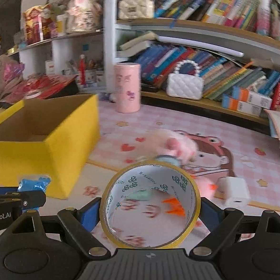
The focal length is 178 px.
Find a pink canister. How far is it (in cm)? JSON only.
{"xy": [128, 88], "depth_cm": 52.6}
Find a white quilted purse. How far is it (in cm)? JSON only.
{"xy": [185, 84], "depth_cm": 57.6}
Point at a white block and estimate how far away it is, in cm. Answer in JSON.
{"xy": [235, 190], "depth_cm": 28.0}
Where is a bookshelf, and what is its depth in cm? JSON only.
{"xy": [239, 40], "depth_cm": 48.4}
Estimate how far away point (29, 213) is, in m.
0.07
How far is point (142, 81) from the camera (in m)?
0.68
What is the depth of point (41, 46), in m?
0.93
